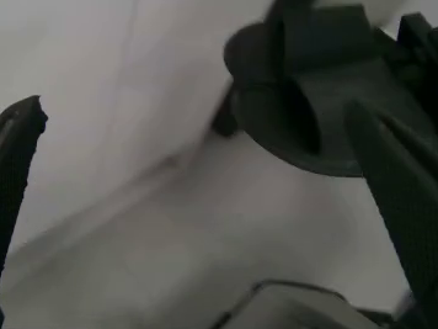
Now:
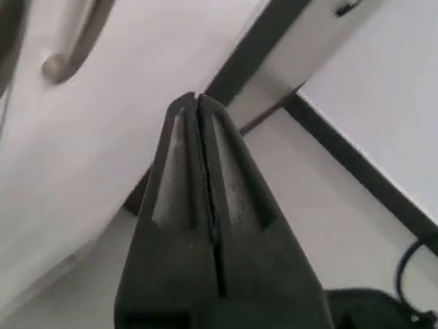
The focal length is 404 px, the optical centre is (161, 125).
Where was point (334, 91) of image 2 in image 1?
[417, 1]
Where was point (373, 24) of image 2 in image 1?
out of view
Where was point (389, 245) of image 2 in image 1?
out of view
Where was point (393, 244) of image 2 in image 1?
out of view
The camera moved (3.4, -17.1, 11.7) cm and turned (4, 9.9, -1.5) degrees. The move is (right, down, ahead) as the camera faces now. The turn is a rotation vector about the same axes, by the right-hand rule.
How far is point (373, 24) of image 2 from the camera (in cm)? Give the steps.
Match in image 1: out of view, so can't triangulate
Depth ≈ 112.2 cm
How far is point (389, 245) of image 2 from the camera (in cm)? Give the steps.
Match in image 1: out of view, so can't triangulate
Depth ≈ 118.3 cm
